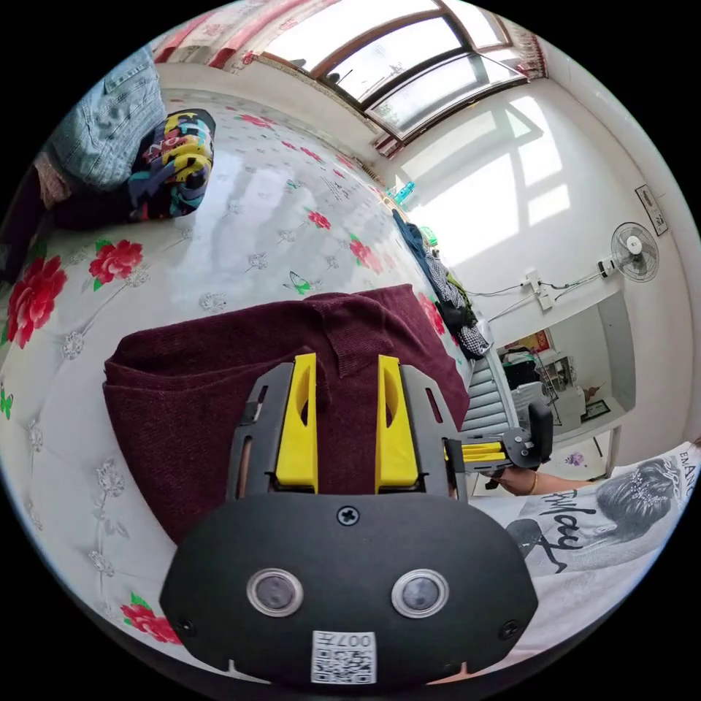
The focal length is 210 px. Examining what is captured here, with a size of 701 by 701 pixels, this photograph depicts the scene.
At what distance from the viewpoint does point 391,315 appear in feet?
1.656

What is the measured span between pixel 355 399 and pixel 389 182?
2.301 metres

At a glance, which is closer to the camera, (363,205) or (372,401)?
(372,401)

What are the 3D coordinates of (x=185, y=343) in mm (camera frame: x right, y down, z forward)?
(-189, -14, 187)

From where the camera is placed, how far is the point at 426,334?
68.7 centimetres

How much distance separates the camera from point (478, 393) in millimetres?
1737

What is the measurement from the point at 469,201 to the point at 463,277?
0.722 meters

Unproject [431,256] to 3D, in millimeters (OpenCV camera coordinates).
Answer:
(526, -658, 1210)

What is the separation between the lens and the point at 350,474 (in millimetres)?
275

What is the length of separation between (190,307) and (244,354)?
4.00 inches

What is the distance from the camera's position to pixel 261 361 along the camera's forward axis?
251mm

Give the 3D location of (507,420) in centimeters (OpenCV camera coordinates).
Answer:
(148.2, 61.0, 158.1)

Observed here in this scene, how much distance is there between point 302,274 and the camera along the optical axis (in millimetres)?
386

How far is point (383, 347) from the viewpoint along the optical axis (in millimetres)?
450

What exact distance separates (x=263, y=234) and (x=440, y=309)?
34.23 inches

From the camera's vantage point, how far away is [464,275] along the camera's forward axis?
5.416ft

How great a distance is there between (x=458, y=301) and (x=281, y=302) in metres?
1.070

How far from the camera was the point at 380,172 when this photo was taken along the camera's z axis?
65.00 inches

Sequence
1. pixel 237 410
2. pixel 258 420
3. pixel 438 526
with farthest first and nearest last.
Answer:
1. pixel 237 410
2. pixel 258 420
3. pixel 438 526

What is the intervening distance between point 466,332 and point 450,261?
3.508 feet

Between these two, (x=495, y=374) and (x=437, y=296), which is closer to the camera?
(x=437, y=296)

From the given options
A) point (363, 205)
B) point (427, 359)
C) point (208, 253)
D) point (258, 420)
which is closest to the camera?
point (258, 420)

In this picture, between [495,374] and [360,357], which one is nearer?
[360,357]
